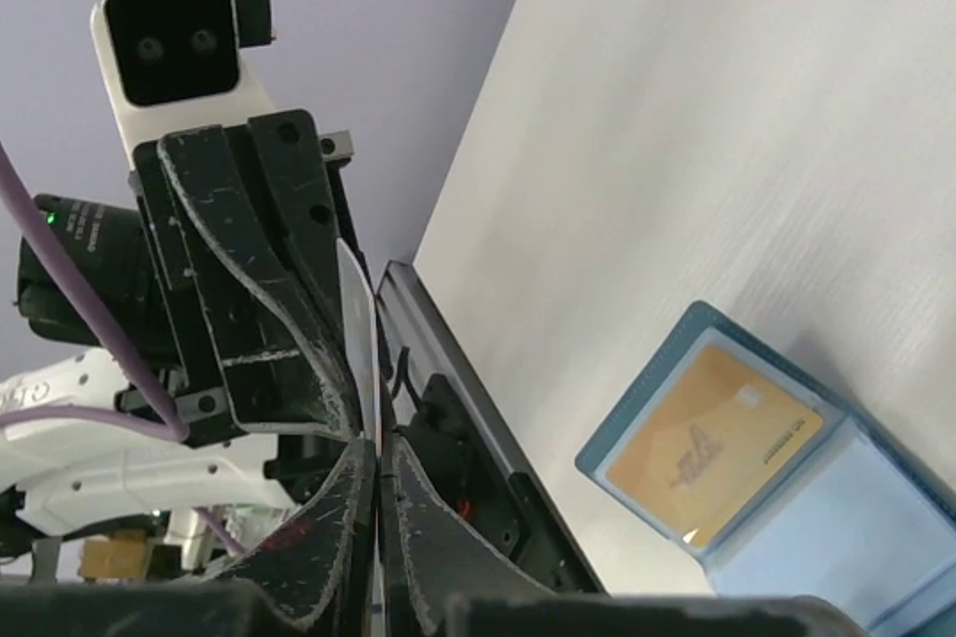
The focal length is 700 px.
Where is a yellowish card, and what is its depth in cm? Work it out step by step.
Pixel: (720, 435)
Endpoints: (658, 519), (767, 379)
Apparent size = sqrt((767 - 658)**2 + (519 - 379)**2) = 177 px
Actual size ~ 8.0 cm
Distance = focal length * actual size / apparent size = 700 * 8.0 / 177 = 31.6 cm
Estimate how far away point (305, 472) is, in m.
0.456
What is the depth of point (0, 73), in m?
0.601
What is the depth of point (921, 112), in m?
0.270
